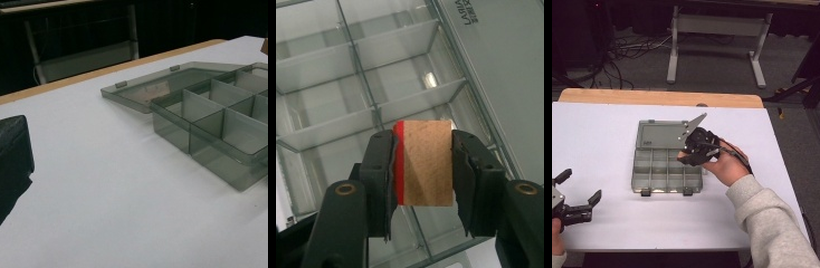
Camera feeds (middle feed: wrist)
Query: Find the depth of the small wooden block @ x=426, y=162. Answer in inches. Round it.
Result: 3 inches
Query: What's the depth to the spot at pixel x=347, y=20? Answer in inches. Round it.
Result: 8 inches
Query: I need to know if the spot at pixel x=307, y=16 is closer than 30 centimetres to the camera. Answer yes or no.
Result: yes
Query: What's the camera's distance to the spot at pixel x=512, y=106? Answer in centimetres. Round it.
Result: 21 centimetres
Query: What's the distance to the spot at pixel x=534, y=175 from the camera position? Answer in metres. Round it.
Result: 0.20 metres
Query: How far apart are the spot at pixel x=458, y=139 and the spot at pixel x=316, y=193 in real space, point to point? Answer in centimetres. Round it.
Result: 13 centimetres
